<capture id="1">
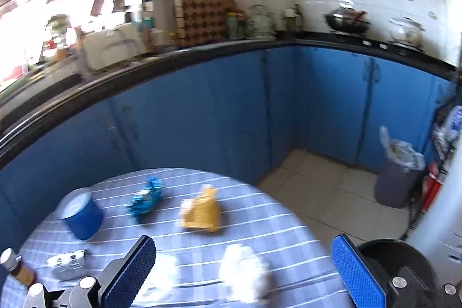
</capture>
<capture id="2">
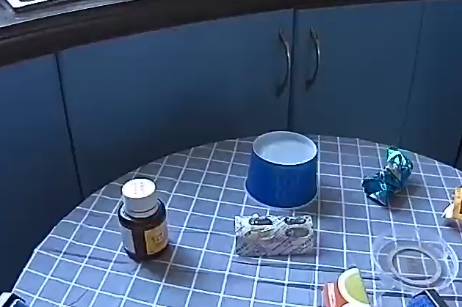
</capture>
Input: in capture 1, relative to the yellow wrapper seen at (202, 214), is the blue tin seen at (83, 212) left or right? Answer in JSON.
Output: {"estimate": "left"}
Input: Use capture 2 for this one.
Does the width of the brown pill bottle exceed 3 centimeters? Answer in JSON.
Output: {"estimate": true}
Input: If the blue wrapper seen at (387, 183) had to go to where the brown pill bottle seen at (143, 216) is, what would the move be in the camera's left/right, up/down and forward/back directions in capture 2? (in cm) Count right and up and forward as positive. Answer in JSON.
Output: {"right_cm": -25.5, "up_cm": -2.8, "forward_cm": -8.5}
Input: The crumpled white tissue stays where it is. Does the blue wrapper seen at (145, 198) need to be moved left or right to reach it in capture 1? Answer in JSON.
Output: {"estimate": "right"}
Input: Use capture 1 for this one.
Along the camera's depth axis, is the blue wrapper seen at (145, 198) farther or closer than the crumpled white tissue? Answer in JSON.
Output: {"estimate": "farther"}
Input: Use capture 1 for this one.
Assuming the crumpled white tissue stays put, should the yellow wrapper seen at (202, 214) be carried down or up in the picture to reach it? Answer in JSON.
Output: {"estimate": "down"}
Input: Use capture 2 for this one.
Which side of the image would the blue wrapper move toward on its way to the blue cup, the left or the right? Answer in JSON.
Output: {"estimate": "left"}
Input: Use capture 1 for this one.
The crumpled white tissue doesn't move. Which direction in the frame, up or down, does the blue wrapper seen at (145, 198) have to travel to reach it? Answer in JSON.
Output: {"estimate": "down"}
